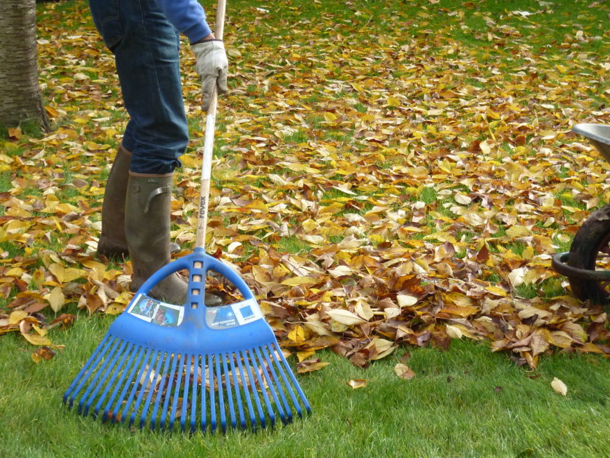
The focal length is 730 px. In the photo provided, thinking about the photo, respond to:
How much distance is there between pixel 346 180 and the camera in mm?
4458

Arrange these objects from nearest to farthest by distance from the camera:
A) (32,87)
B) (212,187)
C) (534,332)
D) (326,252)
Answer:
(534,332)
(326,252)
(212,187)
(32,87)

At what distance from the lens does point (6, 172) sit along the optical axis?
4631 millimetres

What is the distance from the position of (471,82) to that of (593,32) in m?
2.83

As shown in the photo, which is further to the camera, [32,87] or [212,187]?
[32,87]

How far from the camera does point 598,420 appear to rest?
2.20 meters

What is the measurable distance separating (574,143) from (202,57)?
11.4ft

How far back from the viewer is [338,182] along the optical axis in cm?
442

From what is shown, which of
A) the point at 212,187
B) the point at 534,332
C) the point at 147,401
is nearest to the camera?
the point at 147,401

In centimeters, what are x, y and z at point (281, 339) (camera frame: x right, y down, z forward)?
(-9, 41, 273)

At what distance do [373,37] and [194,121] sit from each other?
354 centimetres

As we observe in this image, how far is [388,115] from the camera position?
587cm

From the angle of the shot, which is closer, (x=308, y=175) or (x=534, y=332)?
(x=534, y=332)

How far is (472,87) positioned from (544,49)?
198cm

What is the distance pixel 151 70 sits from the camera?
2635 mm

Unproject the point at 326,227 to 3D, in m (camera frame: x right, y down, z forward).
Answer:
(0.11, -0.01, 3.73)

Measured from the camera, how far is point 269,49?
8039mm

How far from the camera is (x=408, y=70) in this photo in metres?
7.21

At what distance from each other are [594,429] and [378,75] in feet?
17.6

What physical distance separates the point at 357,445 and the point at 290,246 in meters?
1.53

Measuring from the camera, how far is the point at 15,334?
8.96ft

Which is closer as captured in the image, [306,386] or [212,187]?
[306,386]

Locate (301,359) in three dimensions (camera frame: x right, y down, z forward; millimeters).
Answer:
(-13, 462, 2586)
